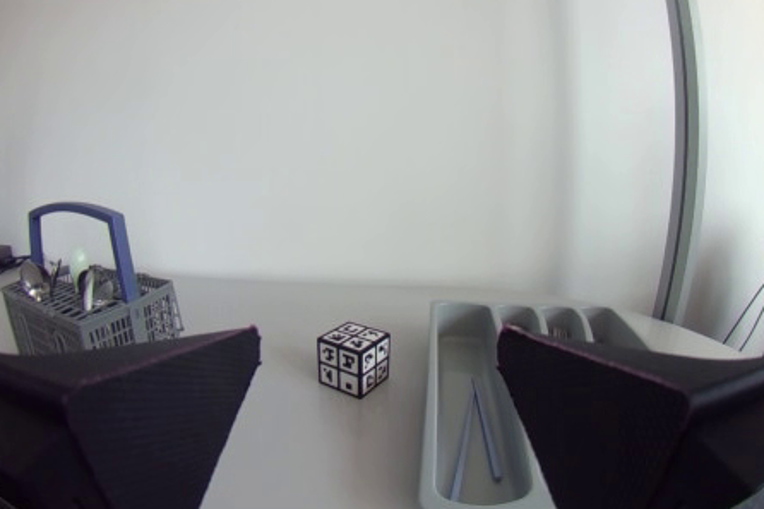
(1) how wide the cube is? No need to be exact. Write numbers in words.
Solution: eight centimetres
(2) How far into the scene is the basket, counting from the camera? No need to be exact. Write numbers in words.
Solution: twenty-seven centimetres
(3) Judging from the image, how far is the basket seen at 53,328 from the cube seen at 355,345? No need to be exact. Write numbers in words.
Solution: thirty-two centimetres
